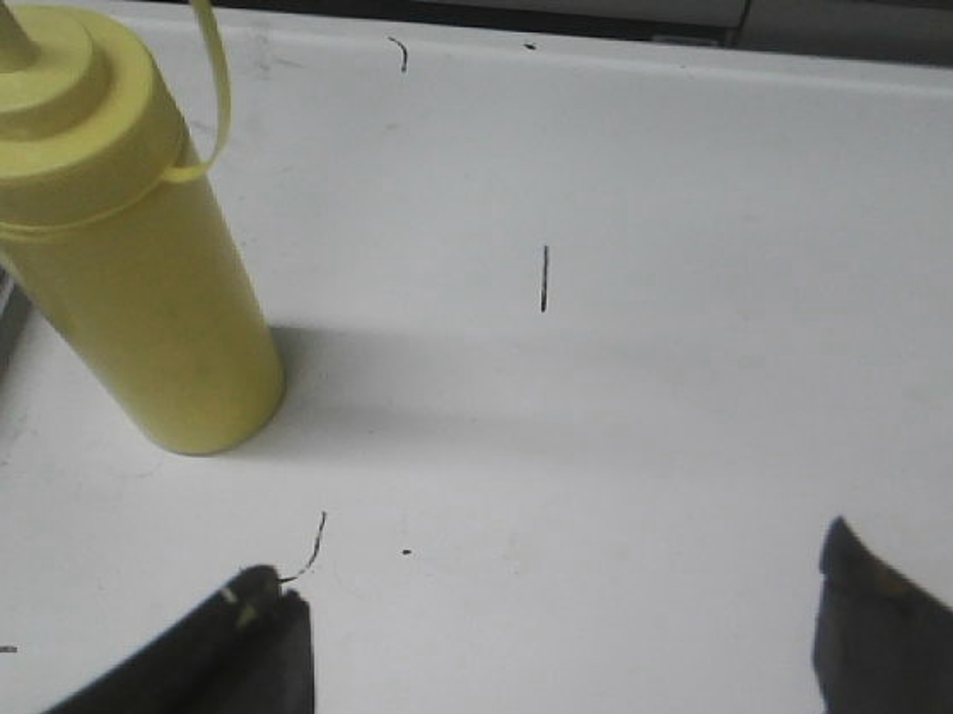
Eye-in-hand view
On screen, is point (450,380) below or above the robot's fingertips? above
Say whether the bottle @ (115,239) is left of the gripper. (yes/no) yes
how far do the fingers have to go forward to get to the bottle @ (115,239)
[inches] 5 inches
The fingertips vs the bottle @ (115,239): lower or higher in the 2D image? lower
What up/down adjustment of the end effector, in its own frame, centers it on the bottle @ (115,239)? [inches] 1 inch up
